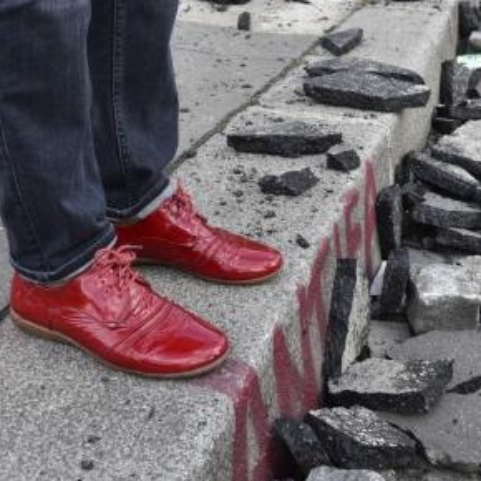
Looking through the camera, the red leather shoe at x=118, y=320 is about 1.61 meters away.
The Euclidean distance from the broken asphalt chunk at x=475, y=355 to the shoe sole at x=100, y=360 measures 0.47 meters.
The camera sees the broken asphalt chunk at x=475, y=355 at a depth of 1.75 meters.
